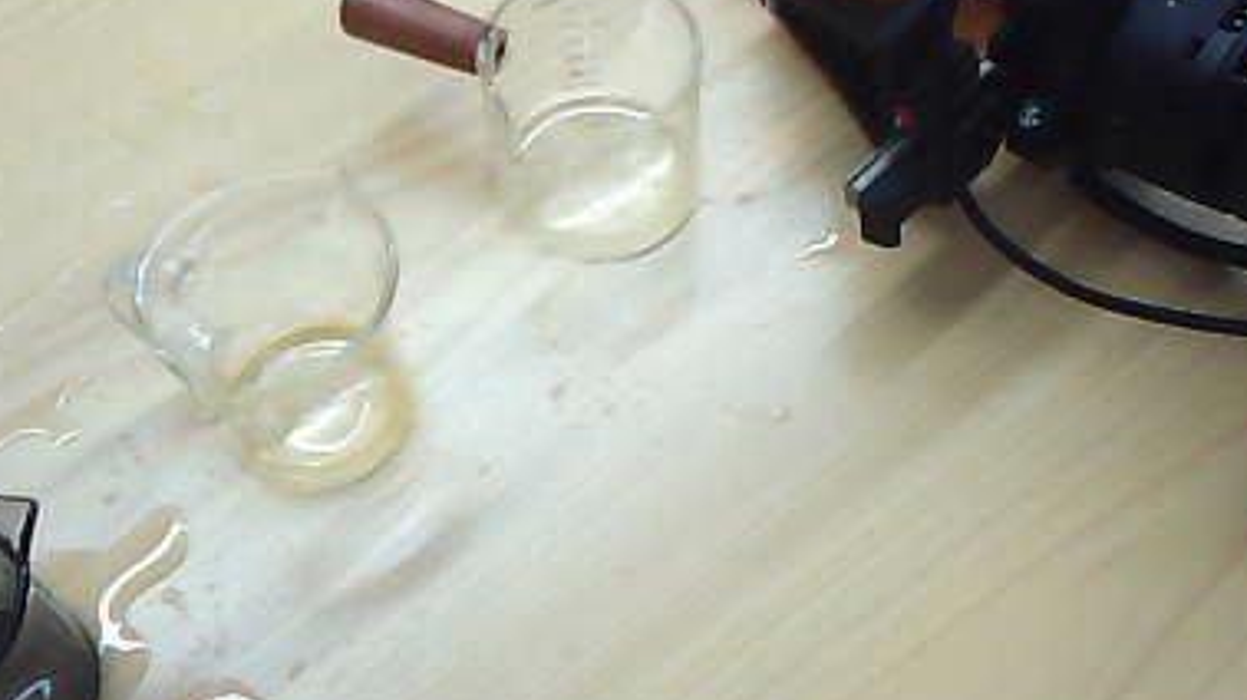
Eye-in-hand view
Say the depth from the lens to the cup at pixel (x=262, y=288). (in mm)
Its depth is about 421 mm.
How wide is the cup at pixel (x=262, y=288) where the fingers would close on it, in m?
That'd be about 0.070 m.
